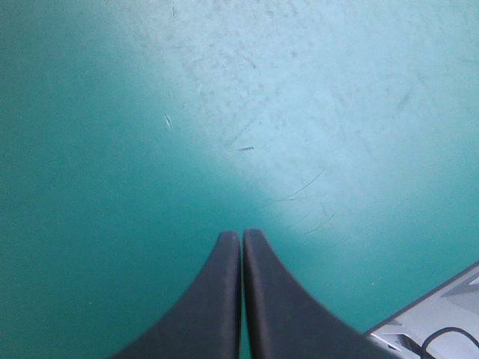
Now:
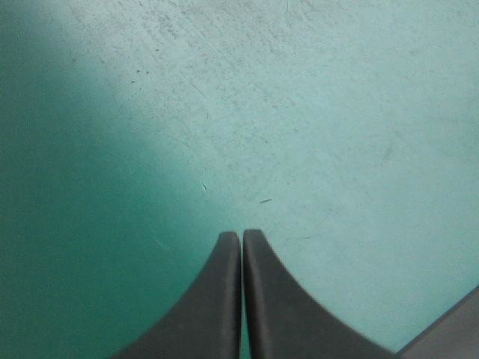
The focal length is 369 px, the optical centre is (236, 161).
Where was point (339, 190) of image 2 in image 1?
[337, 144]
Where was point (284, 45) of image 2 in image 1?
out of view
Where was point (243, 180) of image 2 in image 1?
[219, 118]
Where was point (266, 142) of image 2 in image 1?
[254, 67]
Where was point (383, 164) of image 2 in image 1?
[395, 116]
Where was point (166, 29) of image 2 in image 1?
out of view
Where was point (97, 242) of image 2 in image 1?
[24, 180]
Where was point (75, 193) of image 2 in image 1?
out of view
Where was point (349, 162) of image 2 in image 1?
[355, 109]
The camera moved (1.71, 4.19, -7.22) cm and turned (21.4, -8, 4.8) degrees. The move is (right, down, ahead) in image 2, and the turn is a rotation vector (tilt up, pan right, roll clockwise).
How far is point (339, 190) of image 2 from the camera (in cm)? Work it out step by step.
In image 1: (337, 144)
Lens distortion: small
Without the rotation = (337, 144) rotated by (-21.4, 8, -4.8) degrees = (407, 277)
Disparity in y = 277 − 190 = 87 px
Pixels from centre = 277 − 161 = 116 px
Depth = (focal length × move down − pixels from centre × move ahead) ÷ disparity = (369 × 4.19 − 116 × (-7.22)) ÷ 87 = (1546.11 − (-837.52)) ÷ 87 = 2383.63 ÷ 87 = 27.4 cm
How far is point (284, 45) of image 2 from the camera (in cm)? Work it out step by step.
In image 1: out of view, so can't triangulate
Depth ≈ 33.9 cm
